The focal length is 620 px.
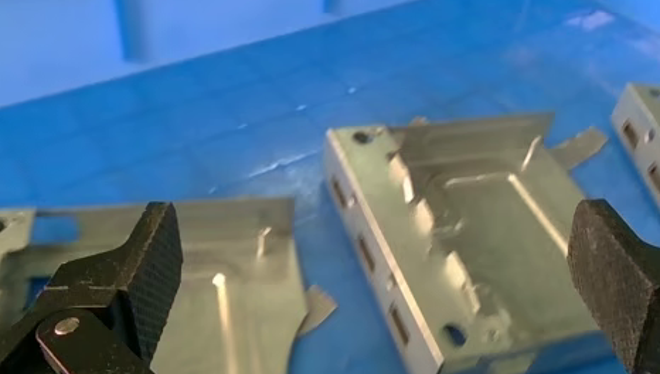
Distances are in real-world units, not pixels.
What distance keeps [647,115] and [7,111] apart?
0.301m

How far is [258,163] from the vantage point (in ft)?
0.908

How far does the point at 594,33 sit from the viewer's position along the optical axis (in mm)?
398

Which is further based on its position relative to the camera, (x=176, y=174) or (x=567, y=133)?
(x=567, y=133)

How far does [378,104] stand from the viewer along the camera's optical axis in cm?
31.9

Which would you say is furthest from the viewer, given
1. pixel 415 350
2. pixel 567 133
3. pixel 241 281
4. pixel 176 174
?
pixel 567 133

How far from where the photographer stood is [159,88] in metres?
0.310

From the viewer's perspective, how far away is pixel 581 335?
0.192 meters

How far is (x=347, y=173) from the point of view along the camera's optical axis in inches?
9.45

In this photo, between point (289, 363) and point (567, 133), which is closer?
point (289, 363)

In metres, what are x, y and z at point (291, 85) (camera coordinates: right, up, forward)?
(-0.020, 0.053, 0.324)

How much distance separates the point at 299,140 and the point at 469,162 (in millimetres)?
79

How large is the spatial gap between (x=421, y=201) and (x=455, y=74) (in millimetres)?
144

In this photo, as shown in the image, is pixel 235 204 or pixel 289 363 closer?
pixel 289 363

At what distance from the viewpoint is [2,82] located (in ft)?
0.926

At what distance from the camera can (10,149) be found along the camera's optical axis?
0.879 ft

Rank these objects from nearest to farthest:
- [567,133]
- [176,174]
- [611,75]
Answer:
[176,174], [567,133], [611,75]

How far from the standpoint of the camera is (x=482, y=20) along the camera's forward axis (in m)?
0.398

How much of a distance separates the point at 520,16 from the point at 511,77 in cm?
7.9

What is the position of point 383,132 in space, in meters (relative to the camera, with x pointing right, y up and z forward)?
(0.022, 0.023, 0.257)

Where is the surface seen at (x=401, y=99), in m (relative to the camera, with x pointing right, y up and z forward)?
(0.038, 0.046, 0.323)

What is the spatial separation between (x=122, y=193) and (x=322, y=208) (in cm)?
8.3
